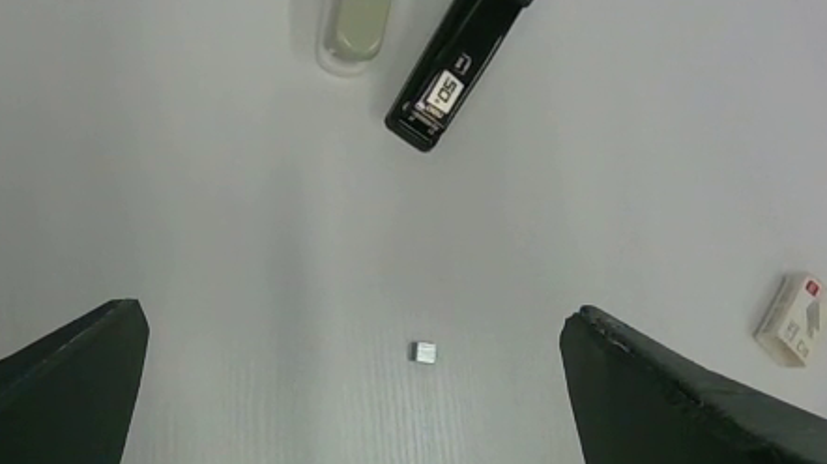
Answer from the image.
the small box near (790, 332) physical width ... 3.5 cm
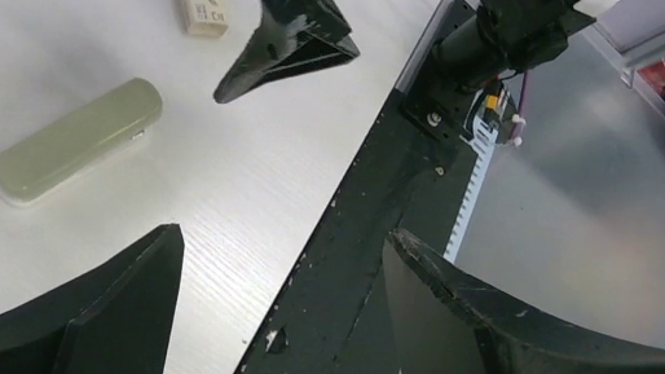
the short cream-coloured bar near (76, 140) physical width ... 3.1 cm
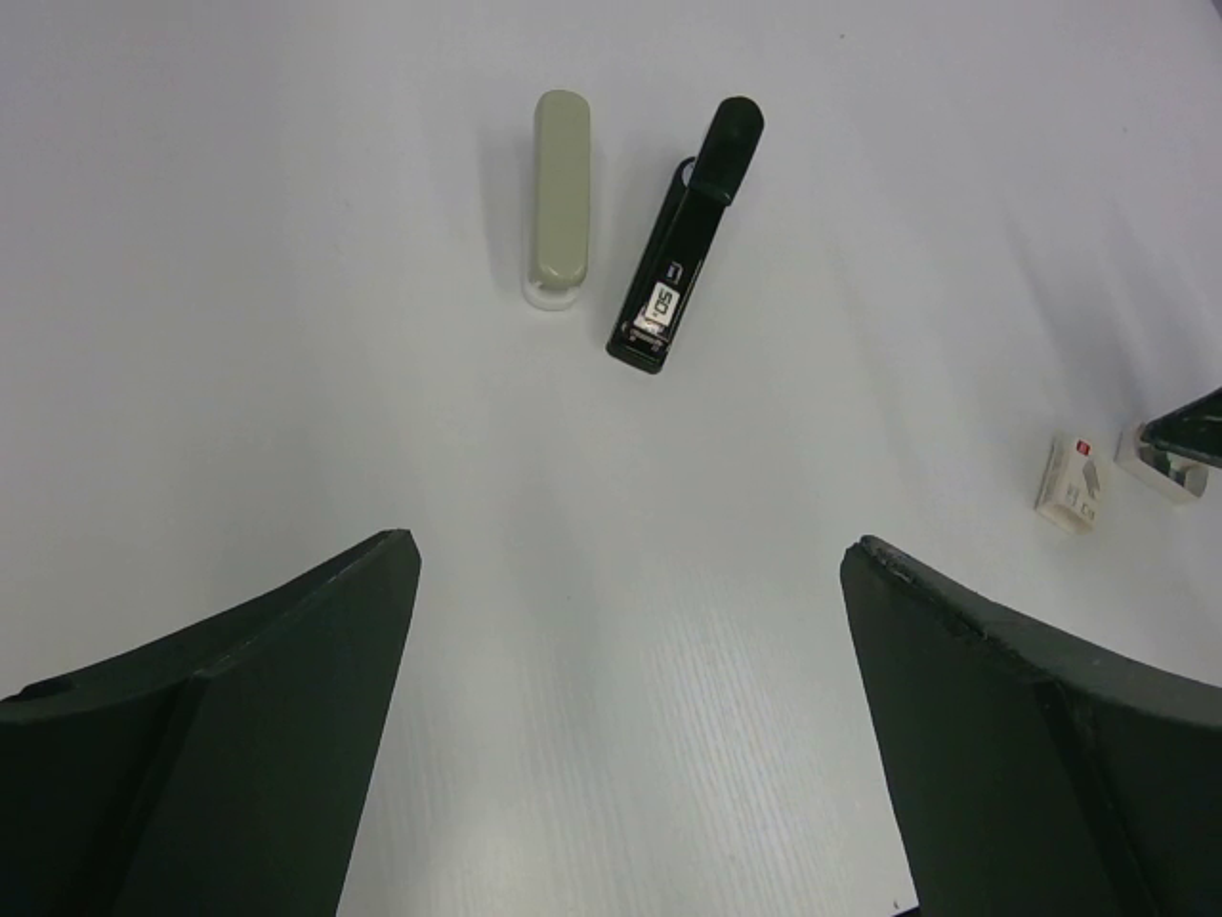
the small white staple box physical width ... 3.4 cm
